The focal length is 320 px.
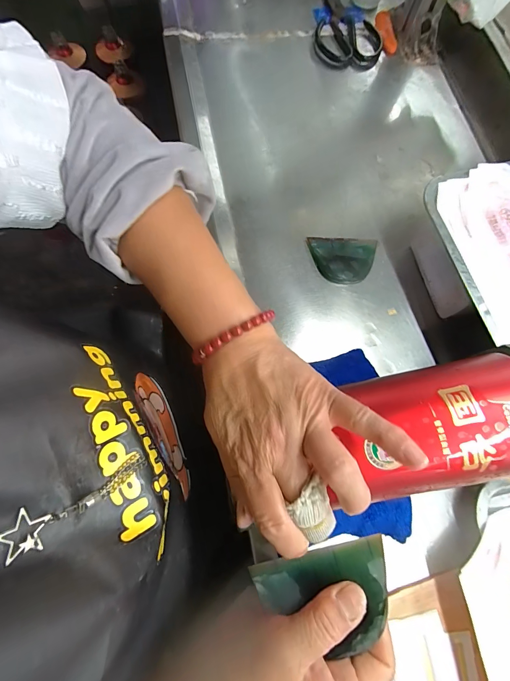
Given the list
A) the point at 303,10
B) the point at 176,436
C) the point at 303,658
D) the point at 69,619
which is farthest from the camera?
the point at 303,10

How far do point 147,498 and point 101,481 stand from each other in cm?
2.8

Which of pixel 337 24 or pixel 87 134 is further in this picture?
pixel 337 24

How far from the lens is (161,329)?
0.483 metres

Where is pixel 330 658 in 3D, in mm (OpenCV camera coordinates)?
(46, 193, 194)

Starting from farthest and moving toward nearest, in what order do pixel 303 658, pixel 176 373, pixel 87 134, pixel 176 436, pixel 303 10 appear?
pixel 303 10 → pixel 176 373 → pixel 176 436 → pixel 87 134 → pixel 303 658

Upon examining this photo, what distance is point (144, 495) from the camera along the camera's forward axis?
191 mm

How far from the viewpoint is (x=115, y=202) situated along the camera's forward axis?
203 mm

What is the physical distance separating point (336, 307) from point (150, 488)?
0.265m

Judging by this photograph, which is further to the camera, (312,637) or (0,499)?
(312,637)

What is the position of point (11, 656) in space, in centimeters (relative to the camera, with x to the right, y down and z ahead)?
(-8.4, 10.8, 11.0)

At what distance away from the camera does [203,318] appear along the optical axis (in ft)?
0.710

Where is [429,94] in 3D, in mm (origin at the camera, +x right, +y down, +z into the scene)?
(293, -411, 536)

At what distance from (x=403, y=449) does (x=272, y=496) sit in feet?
0.248

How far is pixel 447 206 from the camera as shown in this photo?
1.136ft

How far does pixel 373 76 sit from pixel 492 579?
26.71 inches

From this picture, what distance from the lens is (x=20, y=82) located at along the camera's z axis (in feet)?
0.597

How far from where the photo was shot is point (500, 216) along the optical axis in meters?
0.360

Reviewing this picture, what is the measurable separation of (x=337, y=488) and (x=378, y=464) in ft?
0.159

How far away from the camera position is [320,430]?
0.586 ft

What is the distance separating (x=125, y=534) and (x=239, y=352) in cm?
12.1

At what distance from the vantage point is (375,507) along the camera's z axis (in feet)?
0.846

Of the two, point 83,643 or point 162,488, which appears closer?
point 83,643
